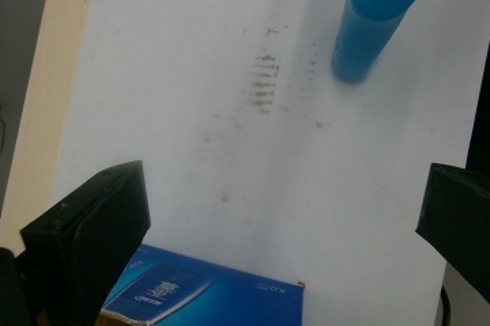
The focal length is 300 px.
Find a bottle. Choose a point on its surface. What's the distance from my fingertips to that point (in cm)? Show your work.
Where the fingertips would meet: pixel (280, 180), depth ≈ 11.2 cm
Bottle: pixel (364, 37), depth ≈ 23.1 cm
Ahead = object depth - fingertip depth = 23.1 - 11.2 = 11.9 cm
Right of the fingertips ≈ 7.8 cm
Down from the fingertips ≈ -10.5 cm
Straight-line distance = sqrt(ahead^2 + right^2 + down^2) = sqrt(11.9^2 + 7.8^2 + (-10.5)^2) = 17.7 cm
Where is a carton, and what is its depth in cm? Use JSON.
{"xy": [203, 291], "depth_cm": 27.6}
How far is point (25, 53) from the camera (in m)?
1.239
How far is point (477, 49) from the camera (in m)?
0.319
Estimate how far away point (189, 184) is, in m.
0.368
